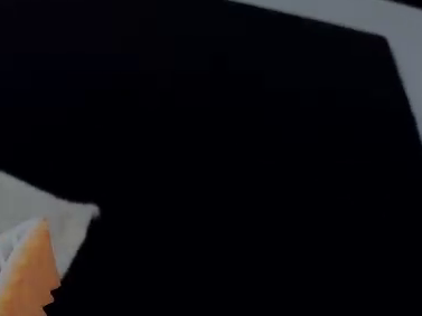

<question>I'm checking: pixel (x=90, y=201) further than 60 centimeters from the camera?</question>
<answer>No</answer>
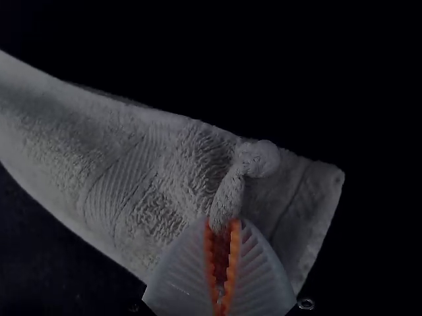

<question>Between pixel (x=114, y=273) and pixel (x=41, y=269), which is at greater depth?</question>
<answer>Pixel (x=41, y=269)</answer>
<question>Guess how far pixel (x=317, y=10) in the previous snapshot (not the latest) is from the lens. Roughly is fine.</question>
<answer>~94 centimeters</answer>
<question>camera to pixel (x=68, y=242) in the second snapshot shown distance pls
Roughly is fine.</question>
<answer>~26 centimeters</answer>
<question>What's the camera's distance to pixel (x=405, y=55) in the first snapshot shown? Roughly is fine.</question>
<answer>~86 centimeters</answer>
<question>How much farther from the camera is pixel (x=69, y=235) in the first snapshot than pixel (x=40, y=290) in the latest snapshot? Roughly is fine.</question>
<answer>12 centimeters</answer>
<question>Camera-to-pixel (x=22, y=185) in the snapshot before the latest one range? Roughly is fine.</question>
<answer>~42 centimeters</answer>
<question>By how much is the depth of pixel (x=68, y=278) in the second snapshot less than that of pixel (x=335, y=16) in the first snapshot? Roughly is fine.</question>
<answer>68 centimeters</answer>
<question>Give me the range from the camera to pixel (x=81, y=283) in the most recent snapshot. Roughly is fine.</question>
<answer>~25 centimeters</answer>
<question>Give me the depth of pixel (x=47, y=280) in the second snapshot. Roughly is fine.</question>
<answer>~27 centimeters</answer>
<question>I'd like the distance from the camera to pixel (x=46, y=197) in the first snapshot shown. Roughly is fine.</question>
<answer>~42 centimeters</answer>
